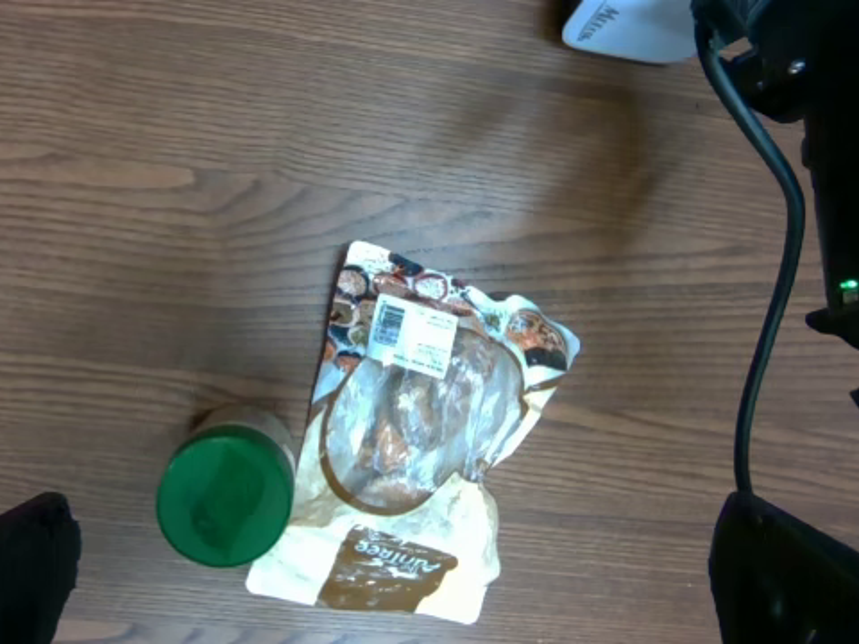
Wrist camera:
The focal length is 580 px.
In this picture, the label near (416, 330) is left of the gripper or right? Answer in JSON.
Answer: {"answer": "right"}
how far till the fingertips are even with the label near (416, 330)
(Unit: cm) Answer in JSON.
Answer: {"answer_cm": 23.3}
